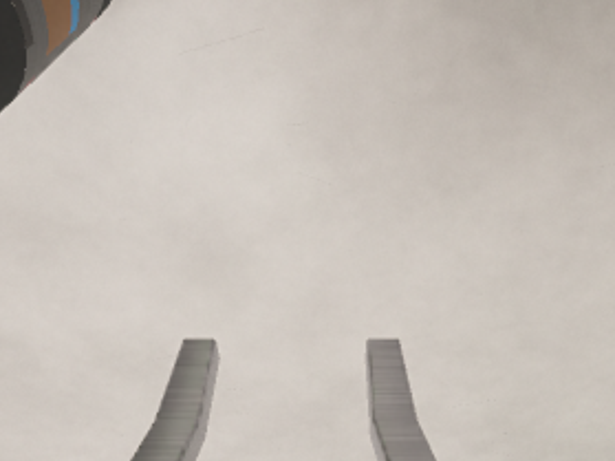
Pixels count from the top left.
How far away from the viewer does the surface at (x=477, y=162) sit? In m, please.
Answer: The depth is 0.243m.
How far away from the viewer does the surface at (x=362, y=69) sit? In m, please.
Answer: The depth is 0.223m.
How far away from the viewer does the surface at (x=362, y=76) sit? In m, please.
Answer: The depth is 0.224m.
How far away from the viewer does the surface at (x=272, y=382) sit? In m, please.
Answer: The depth is 0.337m.
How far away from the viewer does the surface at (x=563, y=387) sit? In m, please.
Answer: The depth is 0.329m.
